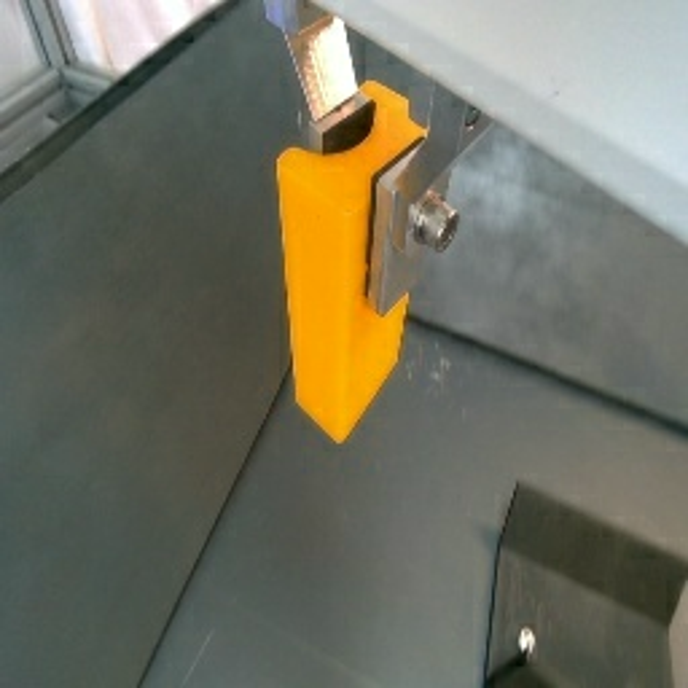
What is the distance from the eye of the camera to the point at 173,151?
13.13 inches

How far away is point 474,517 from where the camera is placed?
339mm

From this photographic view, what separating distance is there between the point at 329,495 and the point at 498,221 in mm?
254

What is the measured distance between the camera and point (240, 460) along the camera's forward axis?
0.342m

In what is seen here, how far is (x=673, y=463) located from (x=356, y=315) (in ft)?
1.242

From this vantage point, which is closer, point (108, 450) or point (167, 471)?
point (108, 450)

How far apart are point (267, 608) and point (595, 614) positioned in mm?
235

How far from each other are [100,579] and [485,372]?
0.341 m

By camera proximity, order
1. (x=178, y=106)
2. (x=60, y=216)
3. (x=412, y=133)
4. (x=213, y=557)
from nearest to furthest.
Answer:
(x=412, y=133) < (x=60, y=216) < (x=213, y=557) < (x=178, y=106)

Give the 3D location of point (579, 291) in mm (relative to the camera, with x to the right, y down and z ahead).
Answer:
(230, -39, 394)

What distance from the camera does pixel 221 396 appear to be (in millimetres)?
337

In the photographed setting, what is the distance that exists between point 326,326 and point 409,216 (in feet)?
0.158

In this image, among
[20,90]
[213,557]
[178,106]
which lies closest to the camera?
[213,557]

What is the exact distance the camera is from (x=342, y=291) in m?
0.135

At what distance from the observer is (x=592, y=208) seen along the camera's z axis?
15.35 inches

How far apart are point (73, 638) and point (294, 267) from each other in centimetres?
22.8

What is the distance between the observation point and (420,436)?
1.223 feet

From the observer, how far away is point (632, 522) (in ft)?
1.122

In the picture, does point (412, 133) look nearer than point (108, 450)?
Yes

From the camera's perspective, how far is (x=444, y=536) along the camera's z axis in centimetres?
33.0

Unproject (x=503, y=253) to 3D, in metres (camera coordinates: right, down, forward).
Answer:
(0.163, -0.068, 0.408)

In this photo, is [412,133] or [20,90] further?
[20,90]

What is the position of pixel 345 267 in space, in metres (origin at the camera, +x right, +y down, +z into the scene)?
(0.003, -0.018, 0.129)
